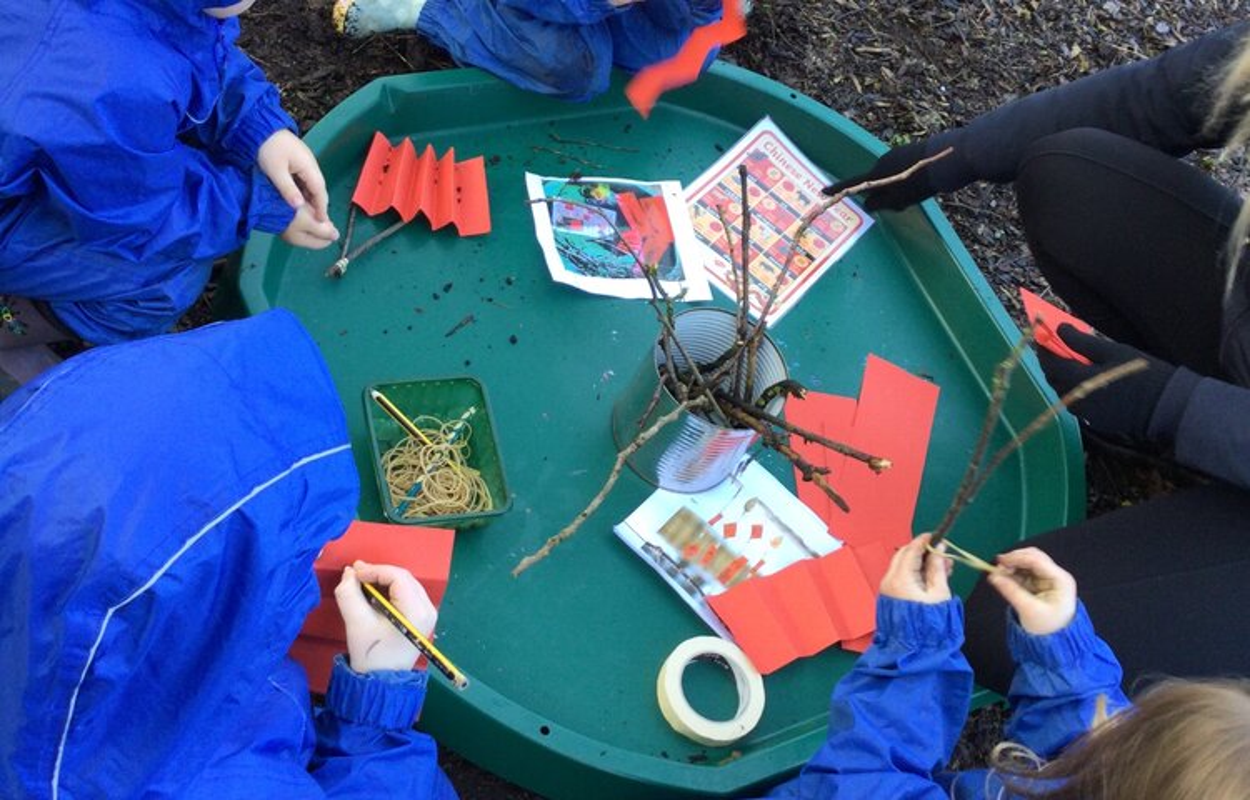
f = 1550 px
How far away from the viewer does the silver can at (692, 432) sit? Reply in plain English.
Roughly 5.1 feet from the viewpoint.

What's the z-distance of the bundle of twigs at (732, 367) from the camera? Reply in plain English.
Estimated at 5.1 feet.

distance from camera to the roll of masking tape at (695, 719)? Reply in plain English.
The camera is 5.2 feet from the roll of masking tape at (695, 719).

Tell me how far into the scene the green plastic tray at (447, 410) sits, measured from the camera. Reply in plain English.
It's about 5.5 feet away.

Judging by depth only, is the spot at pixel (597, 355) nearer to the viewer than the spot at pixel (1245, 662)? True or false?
False

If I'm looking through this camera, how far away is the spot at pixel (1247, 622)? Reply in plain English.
About 5.2 feet from the camera.

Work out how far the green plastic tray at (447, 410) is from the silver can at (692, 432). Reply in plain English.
approx 0.9 feet

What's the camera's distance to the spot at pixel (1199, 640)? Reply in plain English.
It's about 5.2 feet away.

